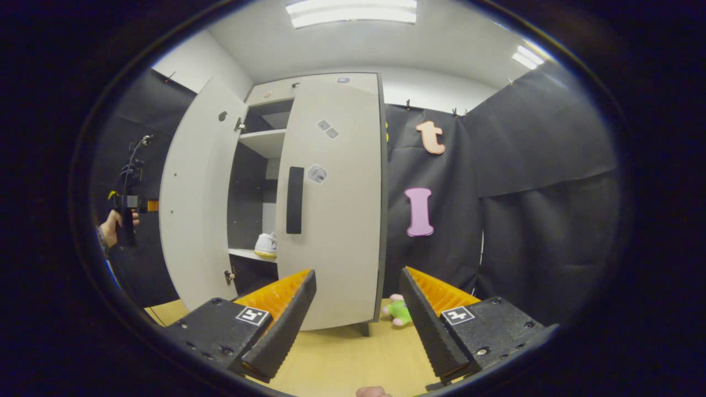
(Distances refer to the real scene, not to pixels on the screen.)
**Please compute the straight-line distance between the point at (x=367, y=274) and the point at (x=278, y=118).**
0.771 m

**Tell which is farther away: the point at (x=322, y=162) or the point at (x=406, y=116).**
The point at (x=406, y=116)

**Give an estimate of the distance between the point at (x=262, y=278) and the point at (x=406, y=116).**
1.454 m

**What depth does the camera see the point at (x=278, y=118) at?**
0.649 m

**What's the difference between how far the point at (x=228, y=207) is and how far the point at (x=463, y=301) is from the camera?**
0.403 m

